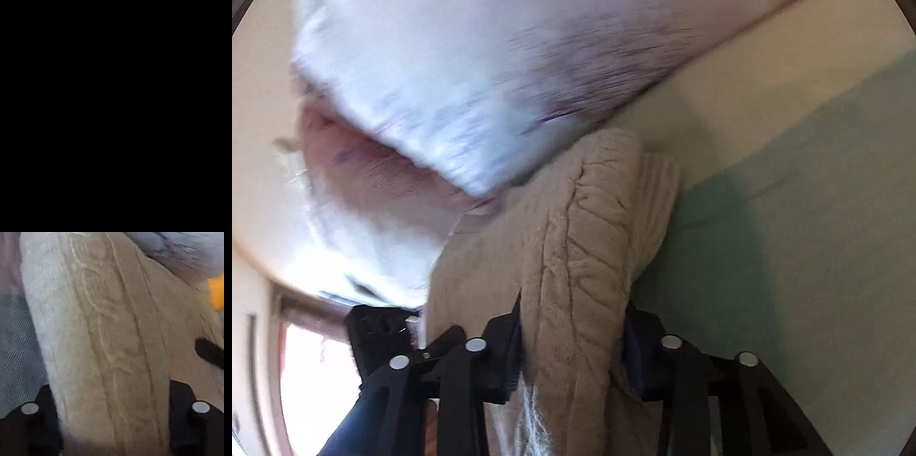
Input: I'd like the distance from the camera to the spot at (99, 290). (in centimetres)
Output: Roughly 9.1 cm.
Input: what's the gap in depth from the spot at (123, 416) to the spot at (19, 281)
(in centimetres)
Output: Roughly 4.9 cm.
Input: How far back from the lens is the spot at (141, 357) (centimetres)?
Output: Roughly 9.1 cm.
